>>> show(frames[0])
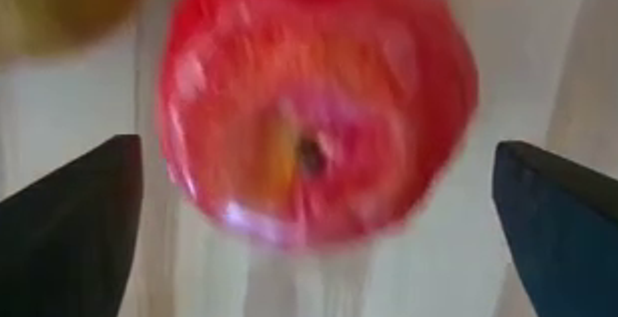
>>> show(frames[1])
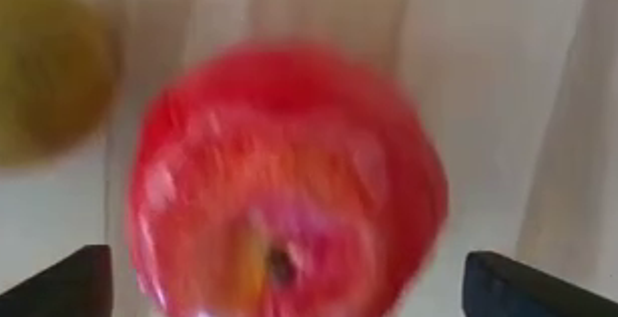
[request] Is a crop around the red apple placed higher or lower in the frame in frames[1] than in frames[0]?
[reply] Lower.
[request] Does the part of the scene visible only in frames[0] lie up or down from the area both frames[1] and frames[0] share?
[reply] Down.
